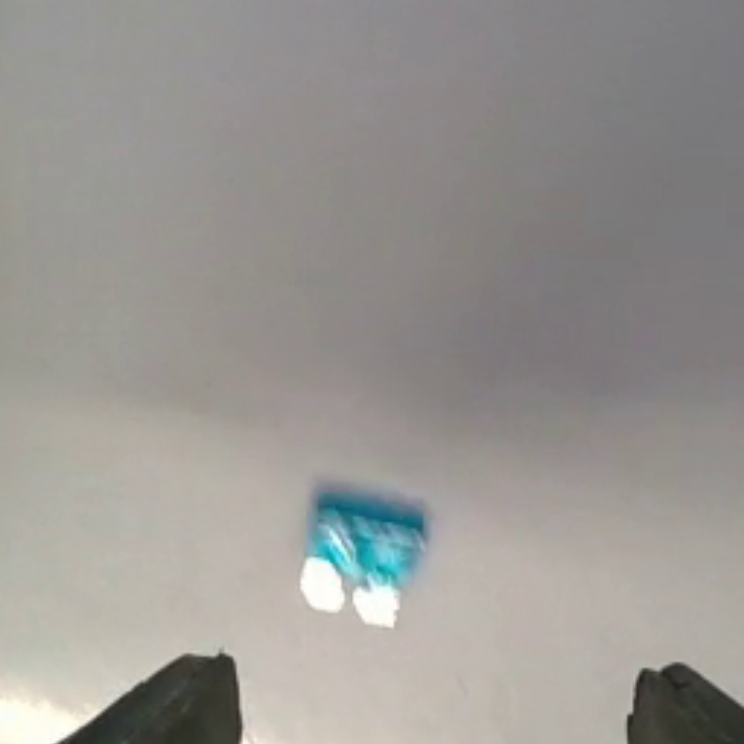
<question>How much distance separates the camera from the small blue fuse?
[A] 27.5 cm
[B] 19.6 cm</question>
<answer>[B] 19.6 cm</answer>
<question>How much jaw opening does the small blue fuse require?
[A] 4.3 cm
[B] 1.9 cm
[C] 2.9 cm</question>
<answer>[B] 1.9 cm</answer>
